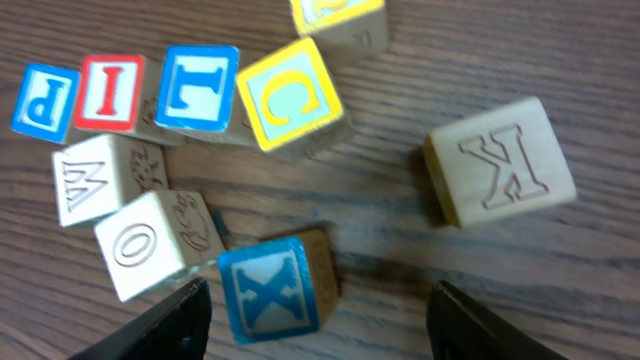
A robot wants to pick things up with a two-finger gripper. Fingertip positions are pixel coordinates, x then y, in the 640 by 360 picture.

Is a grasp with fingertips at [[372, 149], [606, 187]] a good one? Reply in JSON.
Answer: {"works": true}

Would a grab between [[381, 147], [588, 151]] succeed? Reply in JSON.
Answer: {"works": true}

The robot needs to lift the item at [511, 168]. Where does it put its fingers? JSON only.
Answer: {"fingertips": [[403, 195], [564, 145]]}

